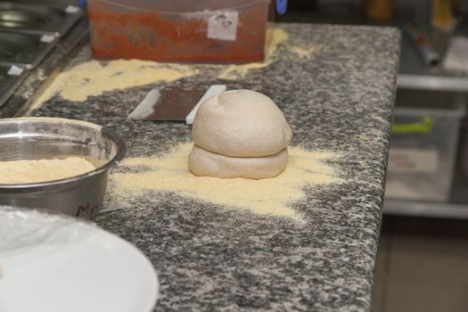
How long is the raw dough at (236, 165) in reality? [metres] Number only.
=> 0.1
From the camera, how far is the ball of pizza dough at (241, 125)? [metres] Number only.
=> 1.5
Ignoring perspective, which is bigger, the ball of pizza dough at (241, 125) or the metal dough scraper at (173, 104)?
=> metal dough scraper
